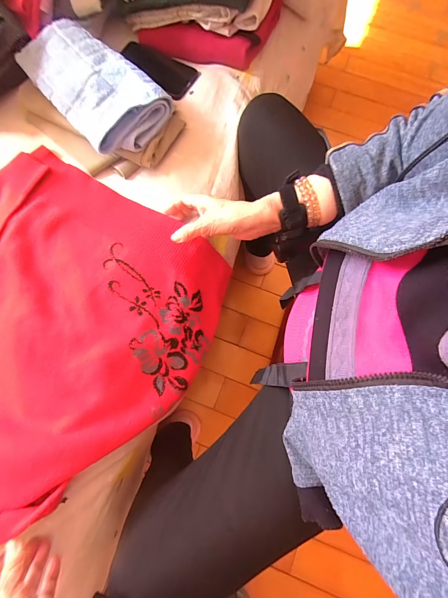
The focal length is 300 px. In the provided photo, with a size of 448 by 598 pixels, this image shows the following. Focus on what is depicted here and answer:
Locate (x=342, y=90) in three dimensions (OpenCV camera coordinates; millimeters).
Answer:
(440, -770, 1091)

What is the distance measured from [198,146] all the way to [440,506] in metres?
0.55

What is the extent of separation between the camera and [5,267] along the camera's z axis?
436mm

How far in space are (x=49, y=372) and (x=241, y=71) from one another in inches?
24.42

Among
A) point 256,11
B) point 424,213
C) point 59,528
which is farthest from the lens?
point 256,11

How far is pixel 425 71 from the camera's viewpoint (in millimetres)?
1163

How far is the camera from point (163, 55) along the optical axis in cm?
59.0

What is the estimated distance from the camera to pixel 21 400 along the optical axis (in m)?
0.38

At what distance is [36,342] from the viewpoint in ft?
1.32

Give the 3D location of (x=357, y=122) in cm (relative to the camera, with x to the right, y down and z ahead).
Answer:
(47.8, -63.1, 105.6)

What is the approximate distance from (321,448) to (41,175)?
21.74 inches

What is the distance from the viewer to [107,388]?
15.74 inches

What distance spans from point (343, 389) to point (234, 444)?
23.1cm

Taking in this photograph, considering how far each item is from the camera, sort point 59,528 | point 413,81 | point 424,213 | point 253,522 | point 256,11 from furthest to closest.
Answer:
point 413,81, point 256,11, point 59,528, point 253,522, point 424,213

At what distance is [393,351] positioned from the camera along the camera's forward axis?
0.21 meters

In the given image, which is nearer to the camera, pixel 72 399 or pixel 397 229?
pixel 397 229

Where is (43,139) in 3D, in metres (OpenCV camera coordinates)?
(-0.317, -0.280, 0.519)

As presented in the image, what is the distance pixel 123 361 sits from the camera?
16.36 inches

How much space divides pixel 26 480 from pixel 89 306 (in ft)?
0.71

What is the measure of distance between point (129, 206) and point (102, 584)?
21.94 inches

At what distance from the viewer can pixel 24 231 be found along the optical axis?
0.45 meters

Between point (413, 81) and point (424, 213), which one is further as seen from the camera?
point (413, 81)

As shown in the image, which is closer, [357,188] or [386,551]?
[386,551]
